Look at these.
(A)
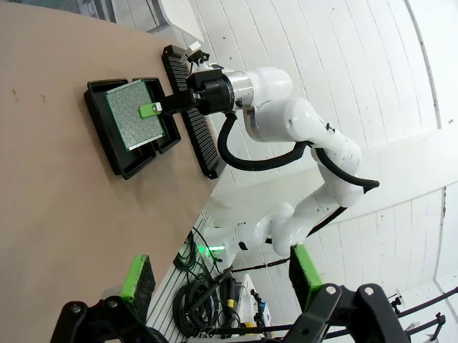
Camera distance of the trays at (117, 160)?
43.3 cm.
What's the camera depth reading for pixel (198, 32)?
134.9 cm.
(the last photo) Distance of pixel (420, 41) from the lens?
153.7 cm.
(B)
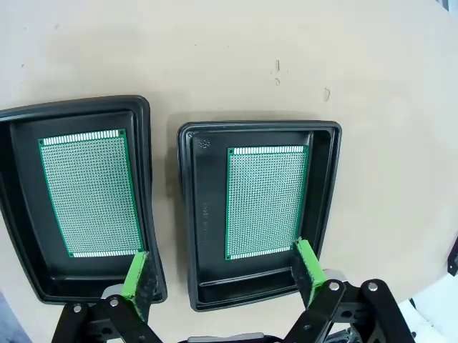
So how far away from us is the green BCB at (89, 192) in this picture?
19.7 cm.
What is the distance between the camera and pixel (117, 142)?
19.1 cm.
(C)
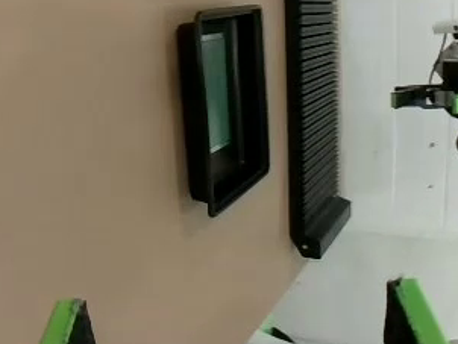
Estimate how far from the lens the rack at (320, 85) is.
78.5 cm.
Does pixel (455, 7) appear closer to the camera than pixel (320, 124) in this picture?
No.
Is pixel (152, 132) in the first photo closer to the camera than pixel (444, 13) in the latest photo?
Yes.
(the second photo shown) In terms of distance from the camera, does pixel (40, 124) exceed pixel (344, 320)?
Yes.
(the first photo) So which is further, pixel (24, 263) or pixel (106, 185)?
Pixel (106, 185).
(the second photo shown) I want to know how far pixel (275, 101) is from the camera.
21.6 cm.
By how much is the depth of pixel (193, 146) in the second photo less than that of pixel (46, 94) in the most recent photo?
12.9 cm.
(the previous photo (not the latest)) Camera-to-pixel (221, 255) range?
25.7 cm.
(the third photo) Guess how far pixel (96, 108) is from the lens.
38.5 cm.
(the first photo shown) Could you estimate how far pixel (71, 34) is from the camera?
37.9 cm.
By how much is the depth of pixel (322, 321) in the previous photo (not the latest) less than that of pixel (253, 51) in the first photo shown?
174.5 cm.
